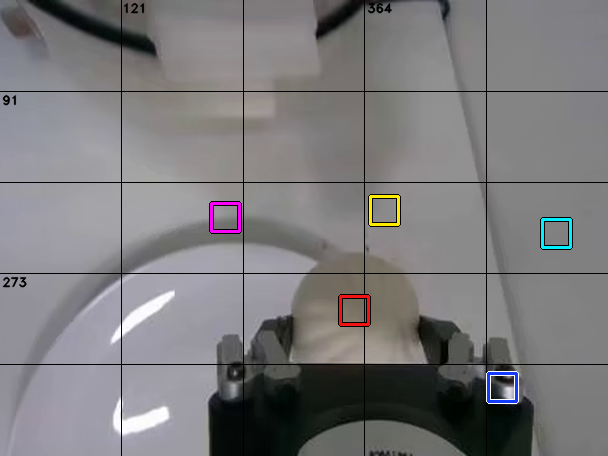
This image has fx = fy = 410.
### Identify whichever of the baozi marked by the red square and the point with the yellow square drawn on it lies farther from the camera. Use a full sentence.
Of the baozi marked by the red square and the point with the yellow square drawn on it, the one with the larger depth is the point with the yellow square drawn on it.

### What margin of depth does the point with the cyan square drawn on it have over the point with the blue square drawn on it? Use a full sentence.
How much farther the point with the cyan square drawn on it is than the point with the blue square drawn on it from the camera: 22.5 centimetres.

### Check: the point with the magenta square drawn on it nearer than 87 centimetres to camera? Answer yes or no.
yes

